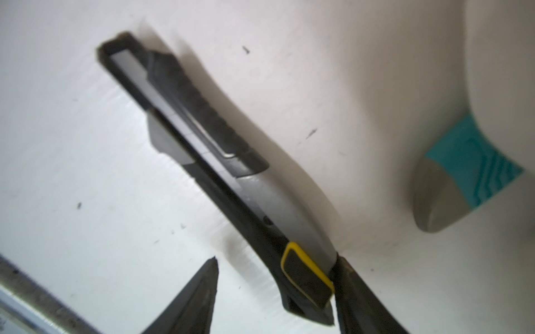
To line the gripper up with the art knife @ <231, 179>, it needs to move 1.7 centimeters left.
The up/down offset of the art knife @ <231, 179> from the tool axis, in the gripper's frame, is 4.8 centimeters up.
